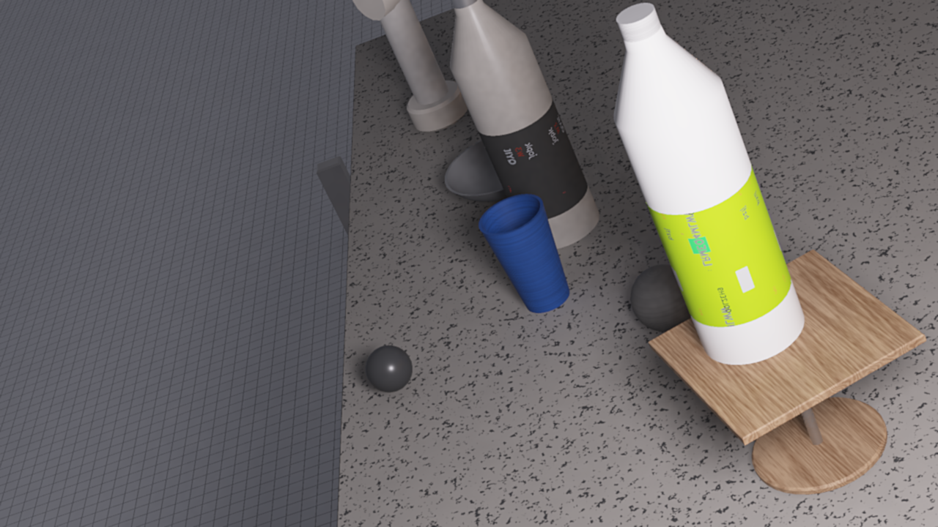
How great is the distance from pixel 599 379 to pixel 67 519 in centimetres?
206.4

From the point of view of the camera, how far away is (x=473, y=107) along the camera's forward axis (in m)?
1.86

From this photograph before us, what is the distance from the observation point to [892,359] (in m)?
1.39

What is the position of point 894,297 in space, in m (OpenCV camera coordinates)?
(0.399, 0.032, 1.644)

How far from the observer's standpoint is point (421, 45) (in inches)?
88.34

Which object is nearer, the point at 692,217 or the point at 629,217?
the point at 692,217

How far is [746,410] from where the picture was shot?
139.2 cm

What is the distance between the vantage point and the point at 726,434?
157.5 cm

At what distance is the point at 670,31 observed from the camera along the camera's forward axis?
2267 mm

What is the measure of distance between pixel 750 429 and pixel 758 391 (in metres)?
0.04

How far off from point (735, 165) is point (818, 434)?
11.07 inches

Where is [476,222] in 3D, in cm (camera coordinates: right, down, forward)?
(0.9, -4.8, 205.5)

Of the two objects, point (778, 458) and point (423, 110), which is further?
point (423, 110)

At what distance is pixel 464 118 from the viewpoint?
2289 millimetres

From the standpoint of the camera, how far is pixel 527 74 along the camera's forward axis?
1.84 metres

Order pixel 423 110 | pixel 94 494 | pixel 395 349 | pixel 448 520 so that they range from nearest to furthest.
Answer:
pixel 448 520 → pixel 395 349 → pixel 423 110 → pixel 94 494

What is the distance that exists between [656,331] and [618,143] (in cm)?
39.9
